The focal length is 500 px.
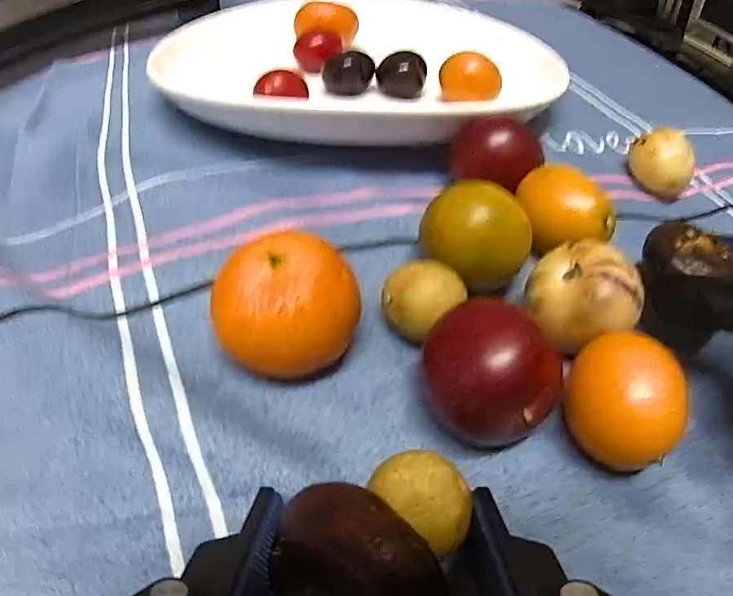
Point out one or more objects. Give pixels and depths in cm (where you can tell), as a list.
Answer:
- dark brown oval fruit (360, 571): 8.4 cm
- black cable (15, 313)
- small yellow fruit (422, 510): 9.7 cm

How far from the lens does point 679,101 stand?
332 millimetres

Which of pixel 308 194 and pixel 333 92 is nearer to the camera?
pixel 308 194

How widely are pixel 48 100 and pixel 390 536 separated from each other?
0.37 metres

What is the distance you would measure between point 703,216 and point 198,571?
0.923ft

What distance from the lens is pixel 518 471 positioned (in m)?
0.13

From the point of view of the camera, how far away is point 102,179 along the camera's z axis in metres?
0.22

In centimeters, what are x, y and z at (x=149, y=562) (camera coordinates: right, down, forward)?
(-5.6, 6.4, 10.4)

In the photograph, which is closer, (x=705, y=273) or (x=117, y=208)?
(x=705, y=273)

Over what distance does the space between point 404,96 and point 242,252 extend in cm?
17.2

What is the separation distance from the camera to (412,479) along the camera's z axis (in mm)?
101

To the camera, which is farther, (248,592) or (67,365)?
(67,365)

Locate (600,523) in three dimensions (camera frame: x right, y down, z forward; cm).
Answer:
(6.5, 6.0, 11.6)

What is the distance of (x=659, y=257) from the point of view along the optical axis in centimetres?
15.2

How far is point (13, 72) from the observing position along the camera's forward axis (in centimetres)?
34.4

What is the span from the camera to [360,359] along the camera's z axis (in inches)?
6.02

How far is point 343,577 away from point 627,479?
0.09m

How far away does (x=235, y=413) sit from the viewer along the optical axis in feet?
0.45
